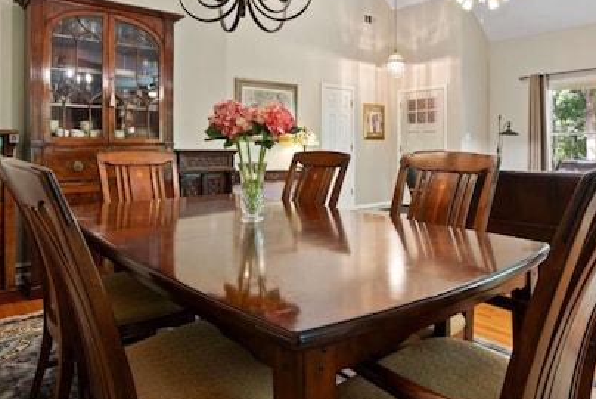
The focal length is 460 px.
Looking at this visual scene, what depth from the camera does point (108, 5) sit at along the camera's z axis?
3526mm

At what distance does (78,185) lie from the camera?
3.53 metres

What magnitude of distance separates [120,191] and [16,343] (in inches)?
37.3

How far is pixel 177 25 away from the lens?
4384 mm

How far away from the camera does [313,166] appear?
253 cm

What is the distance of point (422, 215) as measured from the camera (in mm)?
1977

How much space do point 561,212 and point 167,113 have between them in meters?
3.13

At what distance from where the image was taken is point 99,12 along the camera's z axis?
352 cm

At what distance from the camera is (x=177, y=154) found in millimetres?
3991

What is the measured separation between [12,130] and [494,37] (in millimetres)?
6531

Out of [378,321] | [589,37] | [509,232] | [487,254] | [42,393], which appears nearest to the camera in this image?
[378,321]

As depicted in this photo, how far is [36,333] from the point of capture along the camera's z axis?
2.70 metres

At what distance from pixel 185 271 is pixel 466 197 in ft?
3.92

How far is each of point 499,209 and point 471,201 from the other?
1.81m

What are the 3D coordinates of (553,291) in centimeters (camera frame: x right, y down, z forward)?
(39, 14, 69)

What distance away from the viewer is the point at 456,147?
644cm

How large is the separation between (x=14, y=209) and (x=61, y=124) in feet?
2.22

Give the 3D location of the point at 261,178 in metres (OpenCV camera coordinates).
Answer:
(-0.14, -0.09, 1.81)

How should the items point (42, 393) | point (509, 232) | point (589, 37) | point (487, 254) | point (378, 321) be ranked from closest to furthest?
point (378, 321) → point (487, 254) → point (42, 393) → point (509, 232) → point (589, 37)

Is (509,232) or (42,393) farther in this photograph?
(509,232)

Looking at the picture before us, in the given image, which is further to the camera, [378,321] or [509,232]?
[509,232]

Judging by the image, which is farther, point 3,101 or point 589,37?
point 589,37

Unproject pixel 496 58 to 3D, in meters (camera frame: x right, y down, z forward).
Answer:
(3.16, -2.24, 6.92)
